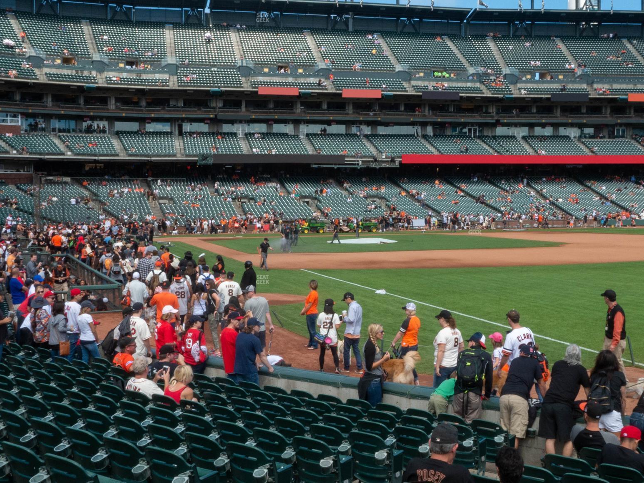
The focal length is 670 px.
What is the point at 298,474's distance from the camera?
268 inches

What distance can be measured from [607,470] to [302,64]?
6863 cm

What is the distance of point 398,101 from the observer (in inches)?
2832

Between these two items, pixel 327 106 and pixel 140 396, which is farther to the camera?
pixel 327 106

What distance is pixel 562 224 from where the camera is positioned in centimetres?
6135

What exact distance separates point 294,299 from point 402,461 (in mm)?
16067

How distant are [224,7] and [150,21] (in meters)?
8.43

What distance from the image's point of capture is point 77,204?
55226 mm

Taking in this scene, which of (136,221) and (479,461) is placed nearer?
(479,461)

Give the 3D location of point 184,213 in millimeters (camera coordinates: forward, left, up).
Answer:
(58530, 11824, 2437)

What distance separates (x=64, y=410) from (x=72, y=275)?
18.7 metres

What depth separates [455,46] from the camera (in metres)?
77.2

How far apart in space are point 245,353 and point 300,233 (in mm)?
45258

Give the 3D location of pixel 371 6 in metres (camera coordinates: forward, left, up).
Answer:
(78.22, -5.90, 27.59)

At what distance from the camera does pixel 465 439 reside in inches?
293

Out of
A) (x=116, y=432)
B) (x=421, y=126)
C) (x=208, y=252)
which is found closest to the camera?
(x=116, y=432)

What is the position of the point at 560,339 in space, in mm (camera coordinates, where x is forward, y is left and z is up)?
(15937, -5821, -2384)

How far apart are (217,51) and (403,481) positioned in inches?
2789

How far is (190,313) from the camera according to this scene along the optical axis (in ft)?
50.0

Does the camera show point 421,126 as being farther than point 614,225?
Yes

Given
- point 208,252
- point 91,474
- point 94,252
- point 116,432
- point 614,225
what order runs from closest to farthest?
1. point 91,474
2. point 116,432
3. point 94,252
4. point 208,252
5. point 614,225

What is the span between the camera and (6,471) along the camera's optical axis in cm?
640

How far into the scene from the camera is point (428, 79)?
70.9m
